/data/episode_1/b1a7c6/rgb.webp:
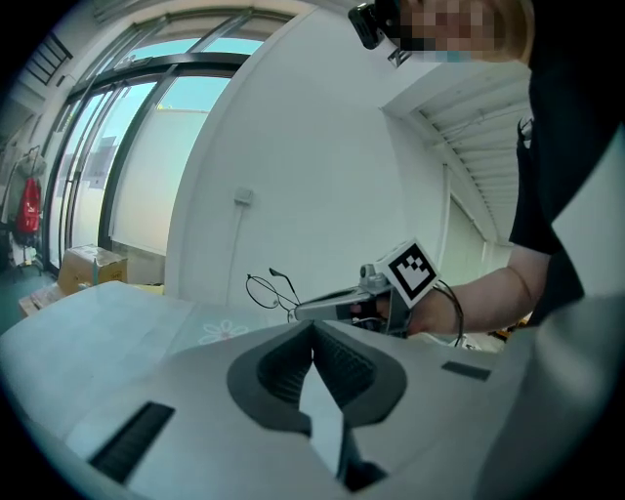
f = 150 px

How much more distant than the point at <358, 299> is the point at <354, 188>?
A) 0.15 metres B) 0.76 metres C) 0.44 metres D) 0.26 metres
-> B
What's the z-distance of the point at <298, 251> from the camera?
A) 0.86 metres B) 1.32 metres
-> A
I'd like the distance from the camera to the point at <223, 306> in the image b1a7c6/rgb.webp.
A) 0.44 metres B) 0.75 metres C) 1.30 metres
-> B
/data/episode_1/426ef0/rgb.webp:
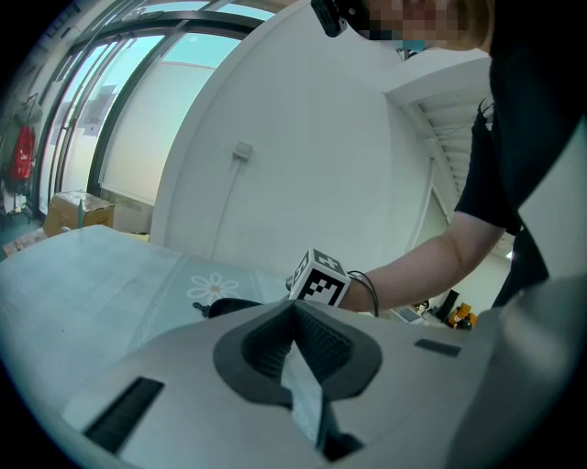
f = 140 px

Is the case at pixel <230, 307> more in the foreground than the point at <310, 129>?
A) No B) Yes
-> B
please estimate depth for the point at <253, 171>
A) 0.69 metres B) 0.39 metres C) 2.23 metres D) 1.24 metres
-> A
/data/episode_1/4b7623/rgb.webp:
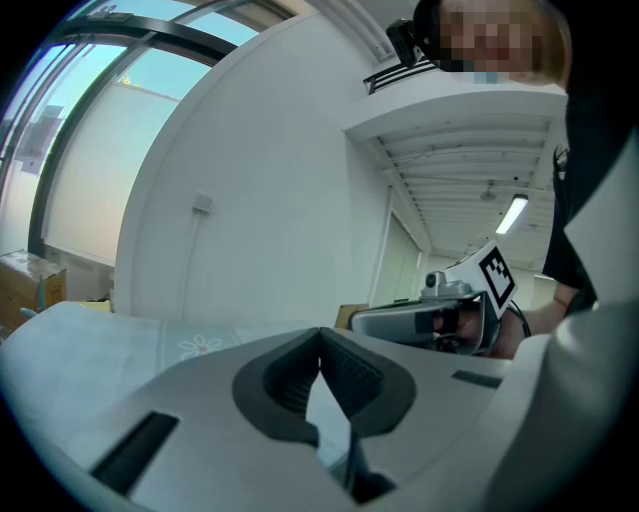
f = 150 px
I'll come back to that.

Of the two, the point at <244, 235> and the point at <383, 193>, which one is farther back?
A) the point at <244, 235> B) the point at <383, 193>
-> B
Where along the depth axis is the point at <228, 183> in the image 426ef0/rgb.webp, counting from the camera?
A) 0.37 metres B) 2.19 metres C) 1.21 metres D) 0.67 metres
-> D
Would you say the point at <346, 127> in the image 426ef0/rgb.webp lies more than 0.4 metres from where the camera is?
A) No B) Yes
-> B
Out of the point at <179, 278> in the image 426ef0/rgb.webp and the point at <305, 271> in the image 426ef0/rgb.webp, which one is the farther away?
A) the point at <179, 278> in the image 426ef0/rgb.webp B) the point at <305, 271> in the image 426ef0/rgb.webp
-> A
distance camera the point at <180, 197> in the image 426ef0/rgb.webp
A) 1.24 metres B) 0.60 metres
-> B
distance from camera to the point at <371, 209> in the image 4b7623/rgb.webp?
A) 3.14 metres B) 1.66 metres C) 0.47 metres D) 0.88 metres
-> B
